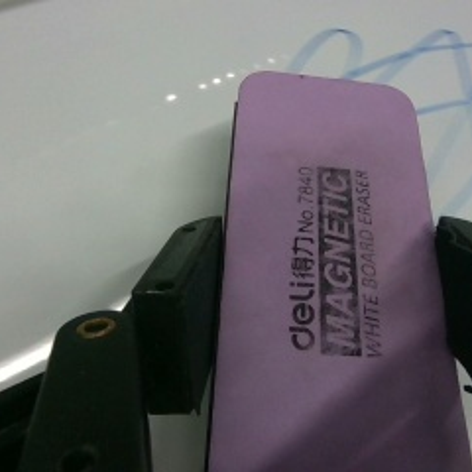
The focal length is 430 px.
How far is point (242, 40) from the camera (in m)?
0.167
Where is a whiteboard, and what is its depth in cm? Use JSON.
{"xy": [54, 103], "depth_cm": 14.4}
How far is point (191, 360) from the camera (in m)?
0.072
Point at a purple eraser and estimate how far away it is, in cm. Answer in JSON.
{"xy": [337, 388], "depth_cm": 7.7}
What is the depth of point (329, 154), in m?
0.098
